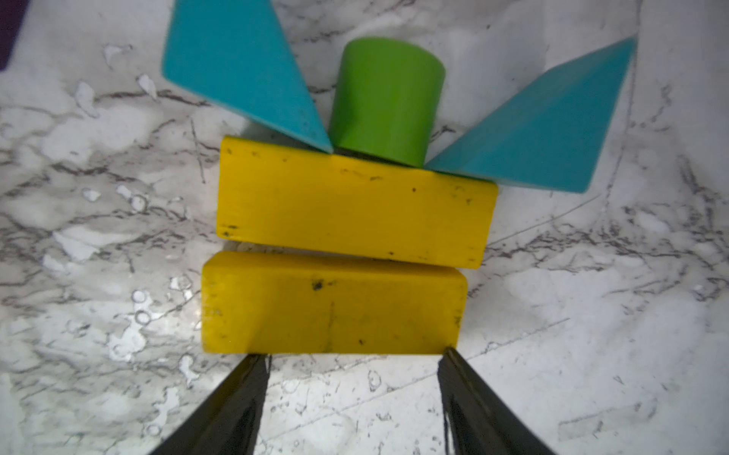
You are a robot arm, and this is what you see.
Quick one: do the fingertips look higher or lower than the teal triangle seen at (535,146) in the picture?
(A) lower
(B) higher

(A) lower

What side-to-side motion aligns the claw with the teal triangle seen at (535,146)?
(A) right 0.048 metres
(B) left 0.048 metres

(A) right 0.048 metres

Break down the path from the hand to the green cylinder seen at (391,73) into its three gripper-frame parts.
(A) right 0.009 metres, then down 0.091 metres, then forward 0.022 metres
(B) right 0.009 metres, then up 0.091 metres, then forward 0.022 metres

(B) right 0.009 metres, then up 0.091 metres, then forward 0.022 metres

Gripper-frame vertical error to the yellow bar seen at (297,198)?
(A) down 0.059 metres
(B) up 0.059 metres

(B) up 0.059 metres

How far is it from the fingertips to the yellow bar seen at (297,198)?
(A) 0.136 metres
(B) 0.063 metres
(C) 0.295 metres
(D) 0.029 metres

(B) 0.063 metres

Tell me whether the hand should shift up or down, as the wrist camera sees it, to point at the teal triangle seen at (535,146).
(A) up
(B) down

(A) up

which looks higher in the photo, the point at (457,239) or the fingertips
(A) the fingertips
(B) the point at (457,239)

(B) the point at (457,239)

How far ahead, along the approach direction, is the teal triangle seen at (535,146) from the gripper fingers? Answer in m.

0.009 metres

